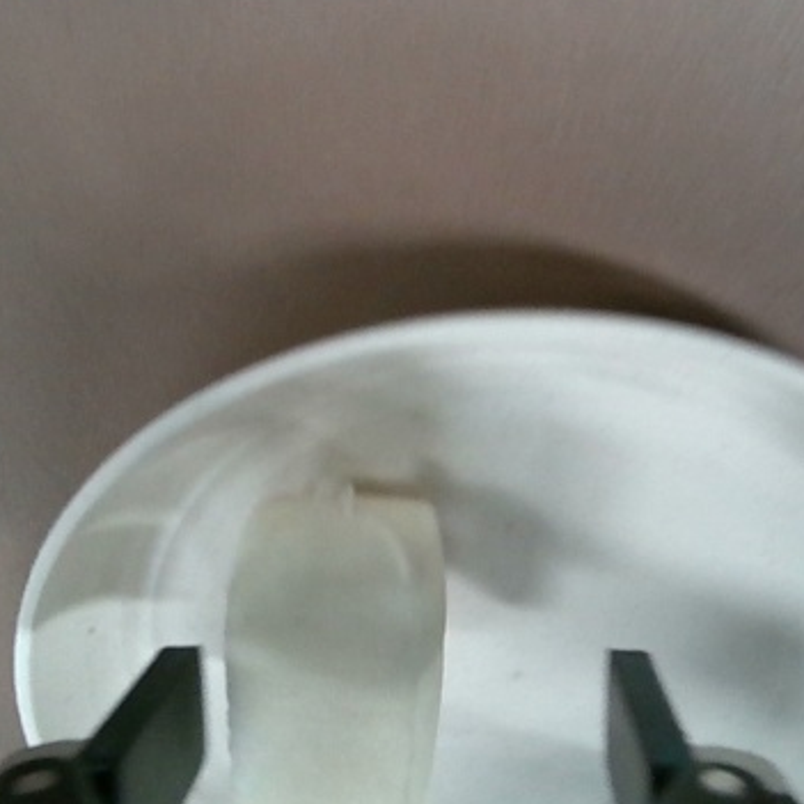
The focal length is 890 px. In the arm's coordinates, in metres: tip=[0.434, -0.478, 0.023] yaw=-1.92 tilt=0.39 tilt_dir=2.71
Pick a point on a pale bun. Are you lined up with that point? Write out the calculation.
Pale bun: at (333, 660)
Where the gripper would land: (402, 718)
Gap right in the image ≈ -0.010 m
Gap up in the image ≈ 0.022 m
Image right, in the arm's axes = (cos(yaw), sin(yaw)) = (cos(-1.92), sin(-1.92)) = (-0.342, -0.940)
Image up, in the arm's axes = (-sin(yaw), cos(yaw)) = (0.940, -0.342)
Move = gap right · image right + gap up · image up = -0.010 · (-0.342, -0.940) + 0.022 · (0.940, -0.342) = (0.024, 0.002) m
Target = tip + move = (0.434, -0.478) + (0.024, 0.002) = (0.458, -0.476) m
Length of the move = √(0.024² + 0.002²) = 0.024 m
Lined up (within 0.02 m)? 0.024 ≥ 0.02, so no
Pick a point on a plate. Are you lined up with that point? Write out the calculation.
Plate: at (750, 534)
Where the gripper would land: (402, 718)
Gap right in the image ≈ 0.067 m
Gap up in the image ≈ 0.023 m
Image right, in the arm's axes = (cos(yaw), sin(yaw)) = (cos(-1.92), sin(-1.92)) = (-0.342, -0.940)
Image up, in the arm's axes = (-sin(yaw), cos(yaw)) = (0.940, -0.342)
Move = gap right · image right + gap up · image up = 0.067 · (-0.342, -0.940) + 0.023 · (0.940, -0.342) = (-0.001, -0.071) m
Target = tip + move = (0.434, -0.478) + (-0.001, -0.071) = (0.433, -0.549) m
Length of the move = √((-0.001)² + (-0.071)²) = 0.071 m
Lined up (within 0.02 m)? 0.071 ≥ 0.02, so no
